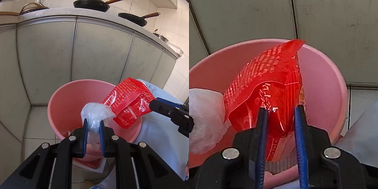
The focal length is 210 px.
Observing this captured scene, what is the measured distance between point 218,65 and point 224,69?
0.01 metres

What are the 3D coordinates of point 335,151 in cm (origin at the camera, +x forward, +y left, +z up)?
(8.2, -2.1, -2.3)

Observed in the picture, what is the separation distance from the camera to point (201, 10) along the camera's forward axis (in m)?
0.67

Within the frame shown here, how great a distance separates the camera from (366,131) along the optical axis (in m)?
0.19

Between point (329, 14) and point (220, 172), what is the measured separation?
0.59 metres

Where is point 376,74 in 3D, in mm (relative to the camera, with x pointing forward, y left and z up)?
(712, -334, 63)

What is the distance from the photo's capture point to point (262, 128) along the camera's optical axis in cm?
9.8

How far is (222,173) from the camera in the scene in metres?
0.07

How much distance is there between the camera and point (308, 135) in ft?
0.30

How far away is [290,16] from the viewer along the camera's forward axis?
2.028ft

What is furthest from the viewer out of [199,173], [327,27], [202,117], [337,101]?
[327,27]

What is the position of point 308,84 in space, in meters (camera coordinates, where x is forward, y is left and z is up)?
(0.312, -0.037, 0.015)

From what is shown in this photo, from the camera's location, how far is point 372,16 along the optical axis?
54.8 centimetres

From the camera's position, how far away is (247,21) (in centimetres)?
66.6

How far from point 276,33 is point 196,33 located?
0.31 m

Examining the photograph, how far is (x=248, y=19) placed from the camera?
658 mm

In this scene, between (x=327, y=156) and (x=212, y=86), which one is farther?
(x=212, y=86)

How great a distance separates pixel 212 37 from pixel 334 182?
784 millimetres

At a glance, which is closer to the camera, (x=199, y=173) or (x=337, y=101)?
(x=199, y=173)

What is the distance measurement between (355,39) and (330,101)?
44.3 cm

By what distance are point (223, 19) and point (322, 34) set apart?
0.34 m

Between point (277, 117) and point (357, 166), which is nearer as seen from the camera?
point (357, 166)

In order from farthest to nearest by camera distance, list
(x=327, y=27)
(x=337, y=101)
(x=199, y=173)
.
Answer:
(x=327, y=27), (x=337, y=101), (x=199, y=173)
